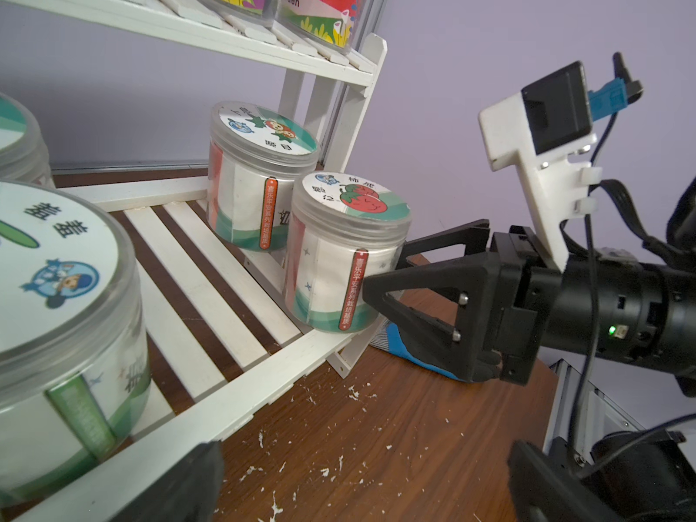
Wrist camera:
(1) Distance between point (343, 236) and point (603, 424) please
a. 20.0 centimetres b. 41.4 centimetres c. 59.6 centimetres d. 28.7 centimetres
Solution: c.
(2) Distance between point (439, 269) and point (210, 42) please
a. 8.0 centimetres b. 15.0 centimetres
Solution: b.
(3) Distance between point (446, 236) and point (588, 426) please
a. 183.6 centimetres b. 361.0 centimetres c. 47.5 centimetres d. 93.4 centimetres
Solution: c.
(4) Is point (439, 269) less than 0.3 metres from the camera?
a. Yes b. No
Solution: a.
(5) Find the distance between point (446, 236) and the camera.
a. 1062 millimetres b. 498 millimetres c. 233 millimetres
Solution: c.
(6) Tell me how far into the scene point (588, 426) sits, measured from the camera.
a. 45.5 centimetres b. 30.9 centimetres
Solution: a.
